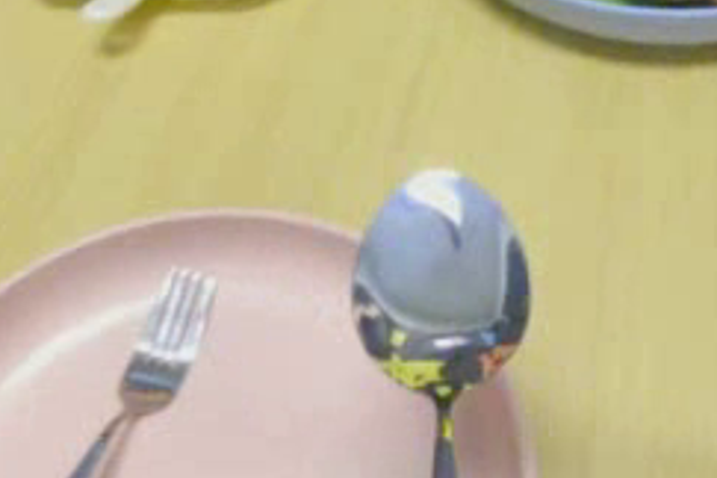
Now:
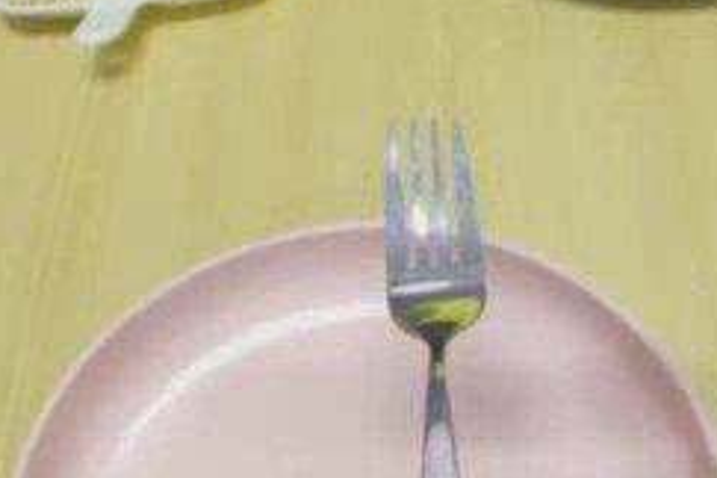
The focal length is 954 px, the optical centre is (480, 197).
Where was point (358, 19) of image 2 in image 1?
[343, 32]
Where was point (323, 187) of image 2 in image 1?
[262, 182]
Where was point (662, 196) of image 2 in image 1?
[575, 240]
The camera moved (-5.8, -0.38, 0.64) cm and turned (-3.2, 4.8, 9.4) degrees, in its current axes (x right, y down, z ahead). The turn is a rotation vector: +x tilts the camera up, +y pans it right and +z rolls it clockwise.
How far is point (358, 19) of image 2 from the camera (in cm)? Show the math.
In image 1: (343, 32)
Lens distortion: too large to triangulate
Depth: about 39.8 cm
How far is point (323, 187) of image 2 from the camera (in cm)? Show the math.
In image 1: (262, 182)
Lens distortion: small
Corrected for the turn = (262, 182) rotated by (3.2, -4.8, -9.4) degrees = (172, 171)
Parallax in x = 172 - 323 = -151 px
Pixels from centre = 172 - 480 = -308 px
Depth = (focal length * move right - pixels from centre * move ahead) / parallax = (954 * (-5.8) - (-308) * 0.64) / (-151) = (-5533.2 - (-197.12)) / (-151) = -5336.08 / (-151) = 35.3 cm
